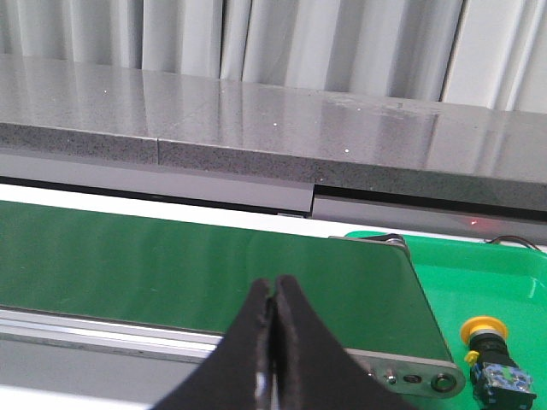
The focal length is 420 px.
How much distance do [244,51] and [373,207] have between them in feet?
2.198

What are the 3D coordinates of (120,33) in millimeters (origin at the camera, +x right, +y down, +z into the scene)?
(-392, -420, 1104)

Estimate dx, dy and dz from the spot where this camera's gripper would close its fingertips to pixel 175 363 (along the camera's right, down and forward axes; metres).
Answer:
(-0.068, 0.083, 0.172)

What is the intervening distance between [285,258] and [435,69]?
2.987 feet

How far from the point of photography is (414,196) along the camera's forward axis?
1.881 feet

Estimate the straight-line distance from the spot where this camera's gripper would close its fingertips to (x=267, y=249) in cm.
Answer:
26.7

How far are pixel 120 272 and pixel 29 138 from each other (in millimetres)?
368

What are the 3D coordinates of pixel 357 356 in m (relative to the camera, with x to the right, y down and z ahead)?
(0.056, 0.104, 0.272)

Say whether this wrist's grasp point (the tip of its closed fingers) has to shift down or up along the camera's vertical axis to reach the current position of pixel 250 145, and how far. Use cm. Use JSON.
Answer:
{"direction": "up", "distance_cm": 10.2}

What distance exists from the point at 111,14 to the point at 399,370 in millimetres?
1129

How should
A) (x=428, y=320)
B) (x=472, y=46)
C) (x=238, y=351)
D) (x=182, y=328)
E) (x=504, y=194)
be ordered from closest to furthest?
(x=238, y=351) < (x=182, y=328) < (x=428, y=320) < (x=504, y=194) < (x=472, y=46)

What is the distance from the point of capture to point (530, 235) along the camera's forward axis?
1.935 feet

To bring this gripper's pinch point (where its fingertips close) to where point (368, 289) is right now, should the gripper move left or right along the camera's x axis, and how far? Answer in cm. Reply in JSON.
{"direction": "right", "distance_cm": 7.6}

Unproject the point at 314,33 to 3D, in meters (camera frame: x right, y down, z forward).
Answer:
(0.112, -0.407, 1.066)

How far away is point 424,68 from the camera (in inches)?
43.47

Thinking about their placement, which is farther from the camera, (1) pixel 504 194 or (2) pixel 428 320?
(1) pixel 504 194

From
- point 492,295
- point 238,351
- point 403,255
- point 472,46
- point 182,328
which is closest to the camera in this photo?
point 238,351

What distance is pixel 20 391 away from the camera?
304 millimetres

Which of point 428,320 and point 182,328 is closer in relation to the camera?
point 182,328

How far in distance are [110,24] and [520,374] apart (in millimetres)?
1164

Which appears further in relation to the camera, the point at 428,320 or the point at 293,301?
the point at 428,320

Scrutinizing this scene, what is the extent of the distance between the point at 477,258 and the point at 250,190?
0.995 feet

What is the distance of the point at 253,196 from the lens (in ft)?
1.999

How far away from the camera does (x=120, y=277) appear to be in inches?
12.87

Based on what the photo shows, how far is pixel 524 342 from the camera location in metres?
0.406

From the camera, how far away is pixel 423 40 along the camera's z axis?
108.4 centimetres

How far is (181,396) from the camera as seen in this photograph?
63 millimetres
